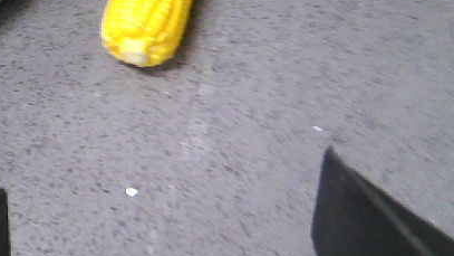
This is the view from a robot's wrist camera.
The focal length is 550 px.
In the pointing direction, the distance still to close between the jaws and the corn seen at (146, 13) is 21.3 centimeters.
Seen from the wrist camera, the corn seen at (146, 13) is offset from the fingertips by 0.5 centimeters to the left.
